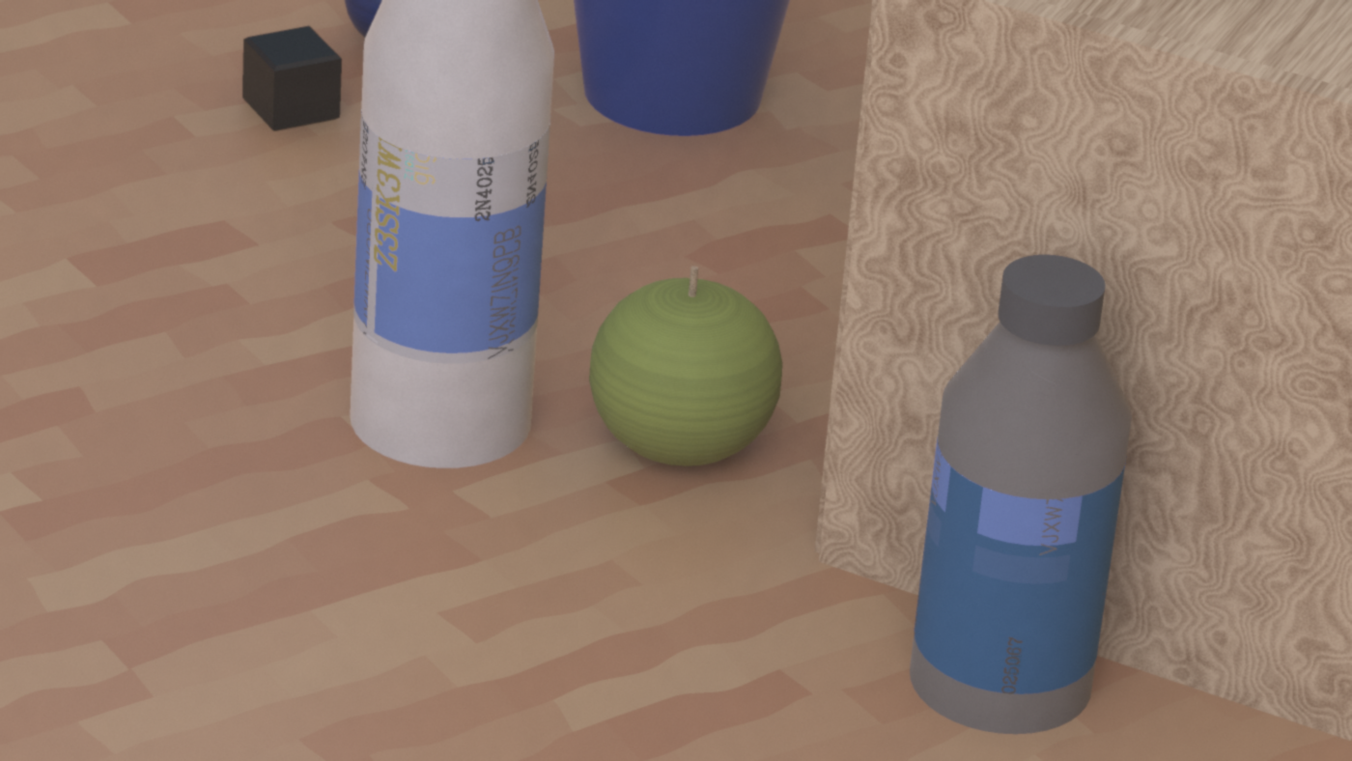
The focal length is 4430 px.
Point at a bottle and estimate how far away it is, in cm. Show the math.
Pixel: (1023, 510)
Endpoints: (991, 731), (1058, 256)
Apparent size = sqrt((1058 - 991)**2 + (731 - 256)**2) = 480 px
True size ~ 14.9 cm
Depth = focal length * true size / apparent size = 4430 * 14.9 / 480 = 137.5 cm
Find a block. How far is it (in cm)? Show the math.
Pixel: (292, 78)
Endpoints: (242, 87), (341, 69)
Apparent size = sqrt((341 - 242)**2 + (87 - 69)**2) = 101 px
True size ~ 3.9 cm
Depth = focal length * true size / apparent size = 4430 * 3.9 / 101 = 171.1 cm
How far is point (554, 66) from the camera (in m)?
1.69
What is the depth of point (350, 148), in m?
1.62
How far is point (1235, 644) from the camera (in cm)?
135.2
